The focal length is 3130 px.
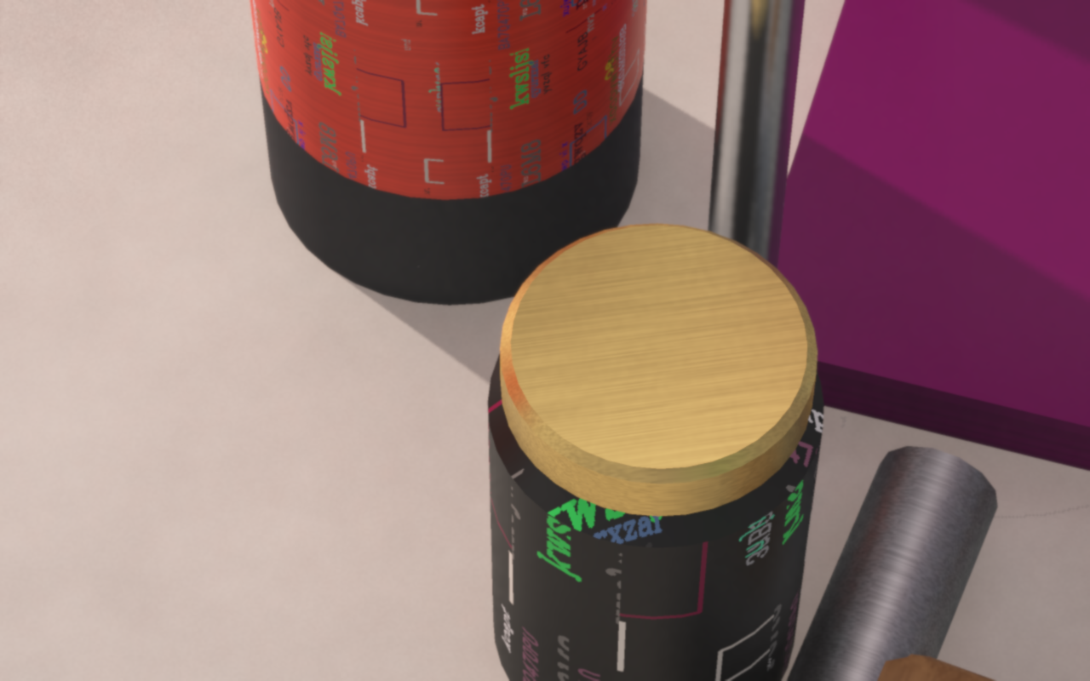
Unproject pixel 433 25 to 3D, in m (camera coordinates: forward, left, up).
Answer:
(0.639, 0.023, 0.064)

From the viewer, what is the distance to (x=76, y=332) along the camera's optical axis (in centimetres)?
71.5

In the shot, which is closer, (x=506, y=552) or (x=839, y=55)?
(x=506, y=552)

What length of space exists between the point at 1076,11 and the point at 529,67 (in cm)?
16.1

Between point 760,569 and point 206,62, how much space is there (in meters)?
0.232

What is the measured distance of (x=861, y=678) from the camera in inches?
24.95

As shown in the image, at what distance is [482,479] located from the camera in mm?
692

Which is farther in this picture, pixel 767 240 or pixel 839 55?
pixel 839 55

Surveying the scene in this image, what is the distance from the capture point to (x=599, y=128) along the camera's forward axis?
69.0cm

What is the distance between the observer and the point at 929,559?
0.651 metres

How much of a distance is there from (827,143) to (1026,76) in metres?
0.052

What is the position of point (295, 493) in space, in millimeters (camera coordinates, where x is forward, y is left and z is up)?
(690, 55, -34)

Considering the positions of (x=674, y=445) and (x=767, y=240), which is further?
(x=767, y=240)

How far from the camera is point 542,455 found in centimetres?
57.5

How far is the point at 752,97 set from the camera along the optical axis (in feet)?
2.008

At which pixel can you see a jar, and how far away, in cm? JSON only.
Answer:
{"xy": [652, 462], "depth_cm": 56.6}

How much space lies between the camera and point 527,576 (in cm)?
60.9
